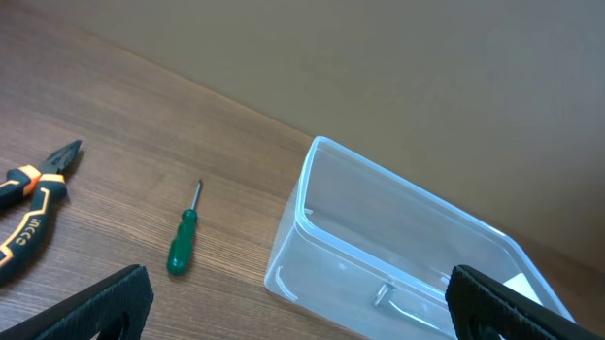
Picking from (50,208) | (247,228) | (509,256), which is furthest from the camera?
(509,256)

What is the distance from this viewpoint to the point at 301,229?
247mm

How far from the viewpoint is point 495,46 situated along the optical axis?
54.1 centimetres

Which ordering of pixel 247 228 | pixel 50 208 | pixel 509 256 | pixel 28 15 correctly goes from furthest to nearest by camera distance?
1. pixel 28 15
2. pixel 509 256
3. pixel 247 228
4. pixel 50 208

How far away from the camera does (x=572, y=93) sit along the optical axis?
58.4cm

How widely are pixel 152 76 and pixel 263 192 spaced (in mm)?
294

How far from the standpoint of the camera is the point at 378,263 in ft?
0.845

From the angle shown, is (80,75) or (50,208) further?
(80,75)

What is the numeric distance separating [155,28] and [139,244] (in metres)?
0.425

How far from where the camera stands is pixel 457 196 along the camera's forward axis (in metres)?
0.717

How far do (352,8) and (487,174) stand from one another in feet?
1.492

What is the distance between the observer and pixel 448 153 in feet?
2.159

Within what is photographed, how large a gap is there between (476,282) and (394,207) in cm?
34.8

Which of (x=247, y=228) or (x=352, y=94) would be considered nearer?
(x=247, y=228)

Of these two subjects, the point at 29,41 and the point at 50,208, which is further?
the point at 29,41

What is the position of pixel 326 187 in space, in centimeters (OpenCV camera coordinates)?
(3.2, 2.2, 41.6)

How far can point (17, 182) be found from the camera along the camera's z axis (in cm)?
24.7

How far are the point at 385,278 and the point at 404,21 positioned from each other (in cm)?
44.2

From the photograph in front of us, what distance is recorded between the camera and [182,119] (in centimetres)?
45.6

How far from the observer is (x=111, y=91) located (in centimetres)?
43.0

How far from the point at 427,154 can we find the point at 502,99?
0.555 feet

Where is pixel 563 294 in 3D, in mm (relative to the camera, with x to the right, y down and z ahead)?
(512, 245, 611)

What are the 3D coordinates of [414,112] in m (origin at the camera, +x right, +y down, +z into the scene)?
(0.216, -0.112, 0.610)
